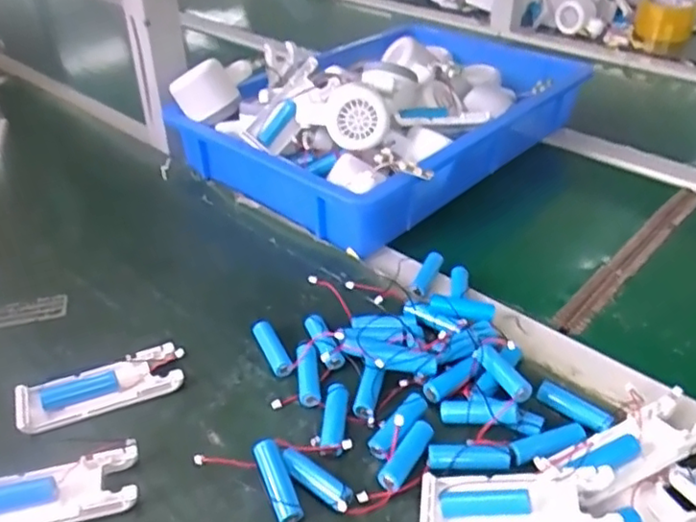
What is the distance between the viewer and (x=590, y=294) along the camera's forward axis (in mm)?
526

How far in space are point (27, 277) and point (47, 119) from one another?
37.2 cm

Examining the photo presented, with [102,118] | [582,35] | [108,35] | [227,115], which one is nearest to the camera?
[227,115]

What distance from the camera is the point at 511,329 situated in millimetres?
489

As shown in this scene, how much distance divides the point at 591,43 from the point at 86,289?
0.908 meters

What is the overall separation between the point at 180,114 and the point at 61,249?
174 mm

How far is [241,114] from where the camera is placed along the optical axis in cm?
61.4

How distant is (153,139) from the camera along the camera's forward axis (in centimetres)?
76.6

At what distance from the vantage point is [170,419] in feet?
1.379

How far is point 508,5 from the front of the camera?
42.50 inches

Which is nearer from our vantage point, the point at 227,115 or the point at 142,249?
the point at 142,249

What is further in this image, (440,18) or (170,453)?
(440,18)

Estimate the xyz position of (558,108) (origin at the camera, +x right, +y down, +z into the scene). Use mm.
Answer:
(240, -174, 712)

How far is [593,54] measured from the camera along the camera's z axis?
3.395 ft

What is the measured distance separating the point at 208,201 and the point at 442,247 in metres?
0.240

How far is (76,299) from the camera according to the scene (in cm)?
53.0

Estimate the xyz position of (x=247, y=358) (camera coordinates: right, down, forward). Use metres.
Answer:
(-0.075, 0.073, 0.471)

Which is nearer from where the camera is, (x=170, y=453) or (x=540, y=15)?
(x=170, y=453)

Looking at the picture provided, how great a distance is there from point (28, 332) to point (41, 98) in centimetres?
50.2

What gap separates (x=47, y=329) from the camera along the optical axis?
50.8cm

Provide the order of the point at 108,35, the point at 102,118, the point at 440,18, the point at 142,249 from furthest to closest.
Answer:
the point at 108,35 > the point at 440,18 > the point at 102,118 > the point at 142,249

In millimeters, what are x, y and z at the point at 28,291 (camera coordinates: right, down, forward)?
(-271, 26, 536)

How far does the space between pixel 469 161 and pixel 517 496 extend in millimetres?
341
